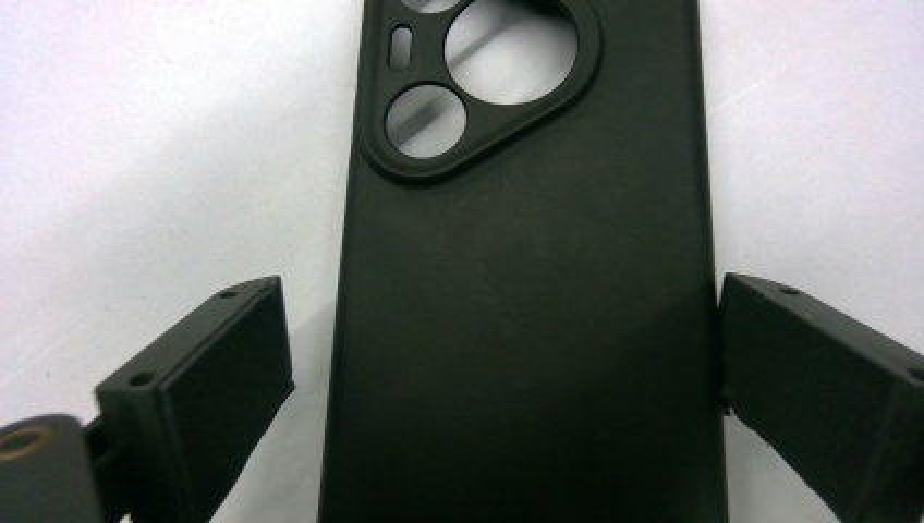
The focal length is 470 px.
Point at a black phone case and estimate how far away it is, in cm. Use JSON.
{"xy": [524, 408], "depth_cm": 8.6}
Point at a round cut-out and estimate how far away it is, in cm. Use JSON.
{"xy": [511, 42], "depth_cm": 11.8}
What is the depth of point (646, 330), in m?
0.086
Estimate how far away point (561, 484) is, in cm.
8.2
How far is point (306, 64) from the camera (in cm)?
12.1
